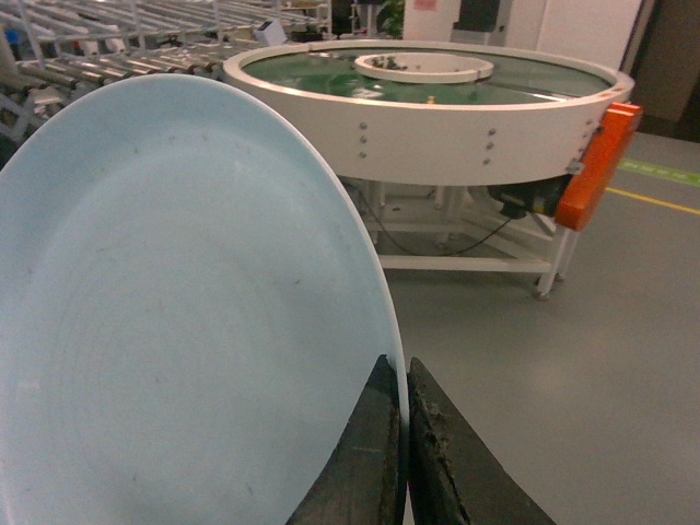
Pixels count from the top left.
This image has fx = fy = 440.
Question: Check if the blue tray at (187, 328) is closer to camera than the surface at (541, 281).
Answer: yes

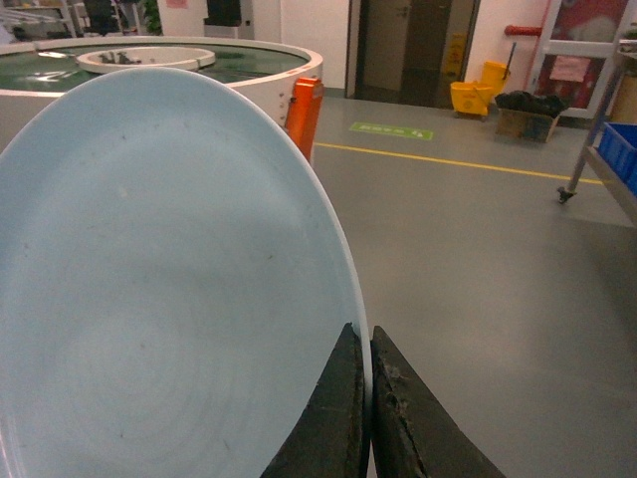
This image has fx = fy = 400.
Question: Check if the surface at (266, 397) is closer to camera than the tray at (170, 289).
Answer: yes

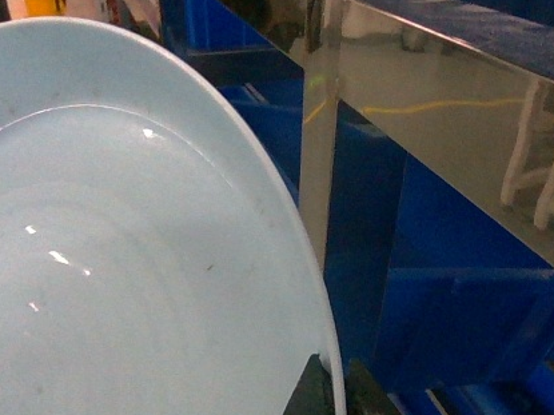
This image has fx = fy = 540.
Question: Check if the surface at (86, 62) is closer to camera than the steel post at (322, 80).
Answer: yes

